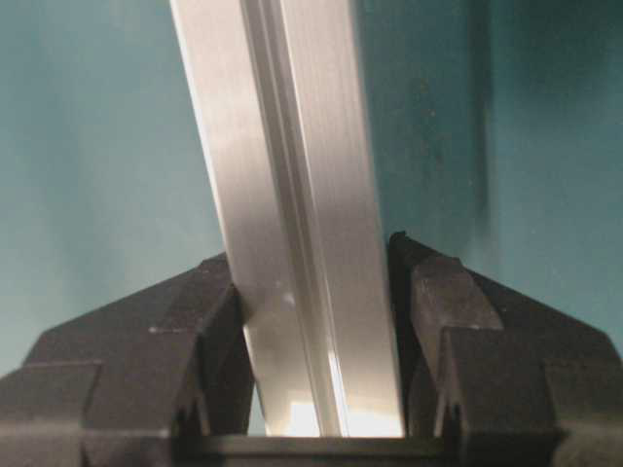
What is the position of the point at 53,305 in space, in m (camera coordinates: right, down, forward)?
(-0.091, 0.022, 0.226)

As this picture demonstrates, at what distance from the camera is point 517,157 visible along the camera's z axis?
7.58 inches

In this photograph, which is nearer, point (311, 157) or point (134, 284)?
point (311, 157)

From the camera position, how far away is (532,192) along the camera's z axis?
7.72 inches

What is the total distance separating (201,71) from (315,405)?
0.071m

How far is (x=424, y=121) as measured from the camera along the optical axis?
190 mm

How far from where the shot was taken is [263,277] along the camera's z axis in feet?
0.404

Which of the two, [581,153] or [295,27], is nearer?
[295,27]

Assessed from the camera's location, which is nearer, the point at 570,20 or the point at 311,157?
the point at 311,157

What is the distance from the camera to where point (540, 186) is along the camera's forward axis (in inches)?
7.67

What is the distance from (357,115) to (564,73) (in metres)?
0.099

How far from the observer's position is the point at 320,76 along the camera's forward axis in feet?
0.361

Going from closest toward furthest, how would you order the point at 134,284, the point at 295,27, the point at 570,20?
1. the point at 295,27
2. the point at 570,20
3. the point at 134,284

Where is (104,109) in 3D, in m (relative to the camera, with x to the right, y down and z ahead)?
(-0.063, -0.041, 0.197)

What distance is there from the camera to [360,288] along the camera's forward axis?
0.122 m

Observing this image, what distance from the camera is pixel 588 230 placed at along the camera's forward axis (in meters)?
0.198

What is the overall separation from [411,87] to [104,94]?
9.4 centimetres

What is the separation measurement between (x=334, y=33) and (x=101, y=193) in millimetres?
126

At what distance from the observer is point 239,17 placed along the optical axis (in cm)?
10.7

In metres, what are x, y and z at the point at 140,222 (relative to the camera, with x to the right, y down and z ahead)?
(-0.056, -0.007, 0.211)

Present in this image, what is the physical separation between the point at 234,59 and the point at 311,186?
0.086 ft

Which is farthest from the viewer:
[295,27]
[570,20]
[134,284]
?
[134,284]

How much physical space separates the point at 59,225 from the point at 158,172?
0.133 ft
